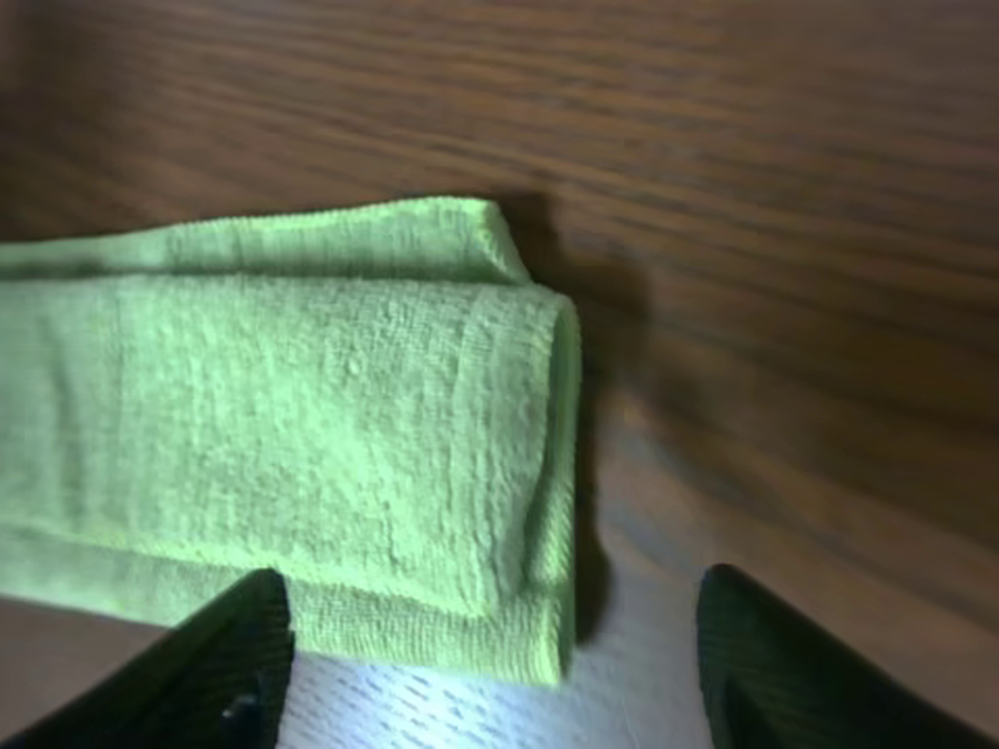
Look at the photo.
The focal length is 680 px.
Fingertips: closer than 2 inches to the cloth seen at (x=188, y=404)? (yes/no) no
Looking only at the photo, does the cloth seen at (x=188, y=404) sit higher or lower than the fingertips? higher
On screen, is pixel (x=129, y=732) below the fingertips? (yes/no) yes
